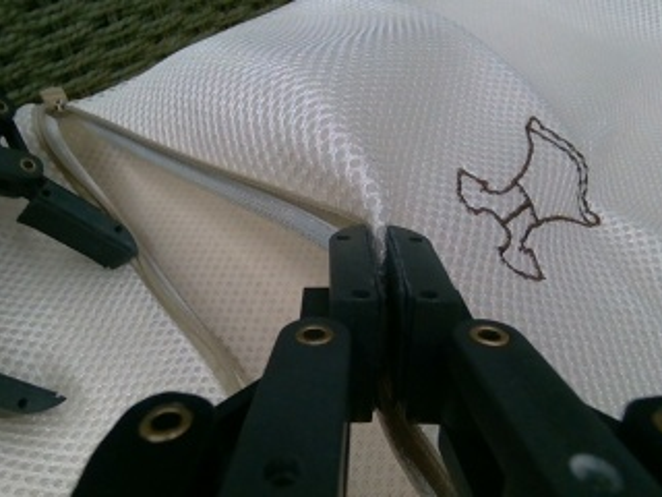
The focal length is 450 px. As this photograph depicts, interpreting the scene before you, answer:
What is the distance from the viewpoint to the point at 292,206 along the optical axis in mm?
155

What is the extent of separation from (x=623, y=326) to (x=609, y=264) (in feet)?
0.090

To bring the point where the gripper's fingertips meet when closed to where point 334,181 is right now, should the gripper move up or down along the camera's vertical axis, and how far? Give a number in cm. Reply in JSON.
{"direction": "up", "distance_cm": 2.6}

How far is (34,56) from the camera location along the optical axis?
0.205 meters

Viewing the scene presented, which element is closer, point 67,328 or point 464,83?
point 67,328

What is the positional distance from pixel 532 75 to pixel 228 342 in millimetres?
230

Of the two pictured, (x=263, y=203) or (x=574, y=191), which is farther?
(x=574, y=191)

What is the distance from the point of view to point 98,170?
0.199 meters

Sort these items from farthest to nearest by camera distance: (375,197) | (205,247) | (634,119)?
(634,119), (205,247), (375,197)

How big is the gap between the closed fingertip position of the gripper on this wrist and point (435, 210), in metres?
0.069

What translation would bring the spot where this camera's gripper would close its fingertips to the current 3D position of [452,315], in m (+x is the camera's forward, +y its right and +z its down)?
(-0.035, 0.011, 0.005)

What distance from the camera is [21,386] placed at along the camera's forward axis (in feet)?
0.448

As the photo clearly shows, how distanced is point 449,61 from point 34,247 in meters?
0.197

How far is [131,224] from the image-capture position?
7.66 inches

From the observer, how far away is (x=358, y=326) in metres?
0.080

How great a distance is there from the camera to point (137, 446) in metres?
0.053

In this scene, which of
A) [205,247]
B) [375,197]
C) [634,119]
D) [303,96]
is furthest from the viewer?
[634,119]

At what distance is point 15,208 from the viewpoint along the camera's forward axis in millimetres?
191

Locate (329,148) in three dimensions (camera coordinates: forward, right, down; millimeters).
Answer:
(133, 0, -30)

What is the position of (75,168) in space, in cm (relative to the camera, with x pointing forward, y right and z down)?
(19.8, -11.2, -3.5)

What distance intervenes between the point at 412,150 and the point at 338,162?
6.0 cm

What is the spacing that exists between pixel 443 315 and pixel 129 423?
5.0 centimetres

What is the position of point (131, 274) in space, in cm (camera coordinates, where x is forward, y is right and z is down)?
(18.4, -8.1, 1.1)

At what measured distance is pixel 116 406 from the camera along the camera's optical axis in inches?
5.69

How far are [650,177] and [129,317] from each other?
0.251 meters

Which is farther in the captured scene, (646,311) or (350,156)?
(646,311)

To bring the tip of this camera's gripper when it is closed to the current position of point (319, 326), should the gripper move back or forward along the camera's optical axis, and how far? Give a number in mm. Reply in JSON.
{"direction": "back", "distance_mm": 38}
